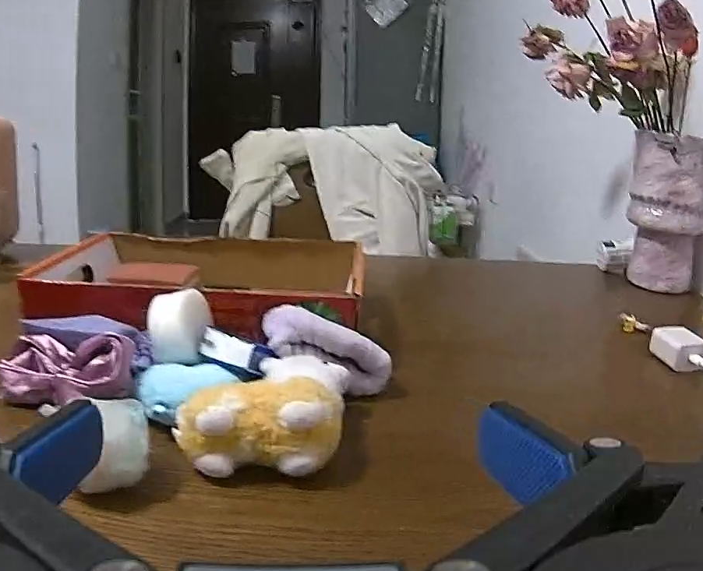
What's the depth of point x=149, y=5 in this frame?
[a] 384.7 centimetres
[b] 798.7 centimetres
[a]

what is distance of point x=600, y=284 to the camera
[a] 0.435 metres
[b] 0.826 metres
[b]

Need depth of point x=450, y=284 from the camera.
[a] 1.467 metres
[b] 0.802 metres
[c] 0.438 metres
[b]

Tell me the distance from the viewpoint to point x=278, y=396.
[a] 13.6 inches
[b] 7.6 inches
[a]

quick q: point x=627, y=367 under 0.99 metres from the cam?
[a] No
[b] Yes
[b]

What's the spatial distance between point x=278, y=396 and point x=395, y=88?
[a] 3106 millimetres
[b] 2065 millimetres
[a]

